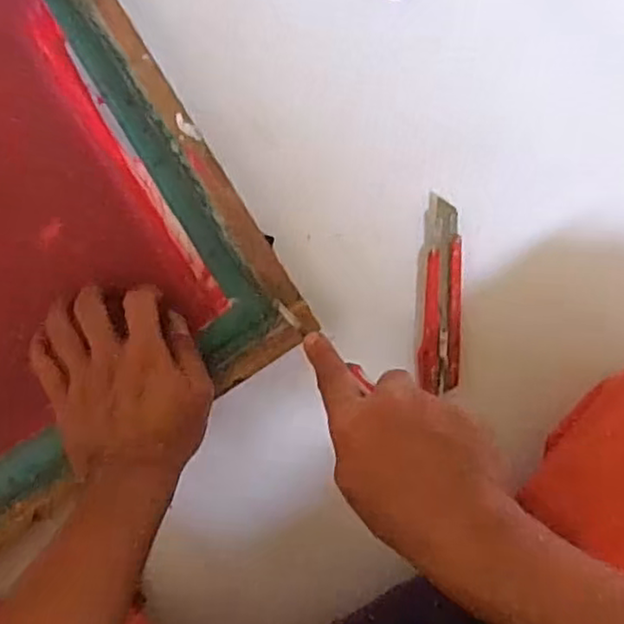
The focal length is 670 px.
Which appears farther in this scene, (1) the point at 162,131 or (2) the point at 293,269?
(2) the point at 293,269

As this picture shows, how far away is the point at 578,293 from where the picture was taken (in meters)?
0.606

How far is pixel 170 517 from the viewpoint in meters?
0.521

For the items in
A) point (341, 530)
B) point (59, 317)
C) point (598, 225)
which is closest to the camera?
point (59, 317)

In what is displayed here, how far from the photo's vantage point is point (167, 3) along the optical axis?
535 mm

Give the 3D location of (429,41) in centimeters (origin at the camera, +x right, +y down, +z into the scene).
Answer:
(9.9, -23.0, 55.5)

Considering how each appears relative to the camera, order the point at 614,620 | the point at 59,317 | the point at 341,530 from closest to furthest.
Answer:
1. the point at 614,620
2. the point at 59,317
3. the point at 341,530

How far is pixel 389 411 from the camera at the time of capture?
1.356 ft

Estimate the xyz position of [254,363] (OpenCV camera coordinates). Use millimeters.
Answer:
(-44, 37, 506)

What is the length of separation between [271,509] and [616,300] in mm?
350

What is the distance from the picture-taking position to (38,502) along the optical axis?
0.497m

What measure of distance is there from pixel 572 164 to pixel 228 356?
34.0cm

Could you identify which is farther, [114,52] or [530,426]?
[530,426]

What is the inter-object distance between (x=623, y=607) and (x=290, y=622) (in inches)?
10.26

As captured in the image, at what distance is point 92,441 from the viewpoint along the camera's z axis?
1.522 ft

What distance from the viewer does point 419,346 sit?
1.813 ft

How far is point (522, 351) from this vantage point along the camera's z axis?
608 mm

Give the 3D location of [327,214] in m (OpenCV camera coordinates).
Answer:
(0.012, -0.083, 0.558)

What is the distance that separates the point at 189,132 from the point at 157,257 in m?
0.106

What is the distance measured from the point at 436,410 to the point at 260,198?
0.242 meters

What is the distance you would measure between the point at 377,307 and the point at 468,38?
24.2cm

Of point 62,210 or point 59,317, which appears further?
point 62,210

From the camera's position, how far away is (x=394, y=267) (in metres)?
0.558
